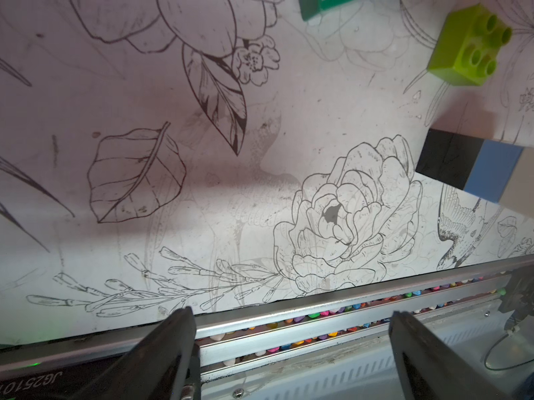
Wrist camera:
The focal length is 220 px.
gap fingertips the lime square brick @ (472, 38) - 173 mm
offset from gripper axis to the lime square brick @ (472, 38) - right: 102 mm / up: 106 mm
